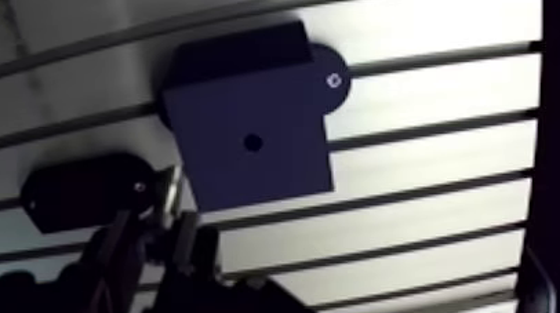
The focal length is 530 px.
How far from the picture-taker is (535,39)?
0.32 metres

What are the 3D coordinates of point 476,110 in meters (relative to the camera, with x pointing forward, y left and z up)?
(0.339, -0.133, 0.031)

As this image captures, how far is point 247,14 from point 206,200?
0.11 m

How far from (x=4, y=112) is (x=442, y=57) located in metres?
0.29

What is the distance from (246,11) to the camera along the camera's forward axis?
0.31m

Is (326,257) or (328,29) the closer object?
(328,29)

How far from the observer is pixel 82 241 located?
0.38 metres

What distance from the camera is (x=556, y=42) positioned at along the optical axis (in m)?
1.29

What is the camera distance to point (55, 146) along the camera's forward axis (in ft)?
1.11

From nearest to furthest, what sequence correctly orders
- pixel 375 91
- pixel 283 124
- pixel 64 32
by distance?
pixel 283 124 < pixel 64 32 < pixel 375 91

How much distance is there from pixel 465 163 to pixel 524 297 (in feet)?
0.57

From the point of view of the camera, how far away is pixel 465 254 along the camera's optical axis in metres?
0.41

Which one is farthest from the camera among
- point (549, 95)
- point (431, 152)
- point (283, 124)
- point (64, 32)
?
point (549, 95)

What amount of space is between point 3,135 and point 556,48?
139.5 cm

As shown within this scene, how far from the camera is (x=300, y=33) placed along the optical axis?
0.924ft

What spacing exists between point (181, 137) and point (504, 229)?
277 mm

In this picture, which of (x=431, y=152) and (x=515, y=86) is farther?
(x=431, y=152)

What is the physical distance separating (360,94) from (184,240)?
0.680 ft

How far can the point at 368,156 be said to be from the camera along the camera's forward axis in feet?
1.16

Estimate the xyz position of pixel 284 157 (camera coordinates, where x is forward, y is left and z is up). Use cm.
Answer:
(27.0, -0.2, -0.1)

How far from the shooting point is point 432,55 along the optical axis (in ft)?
1.06

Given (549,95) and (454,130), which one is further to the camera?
(549,95)

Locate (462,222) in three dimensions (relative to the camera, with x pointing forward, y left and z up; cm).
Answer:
(38.8, -14.1, -5.0)
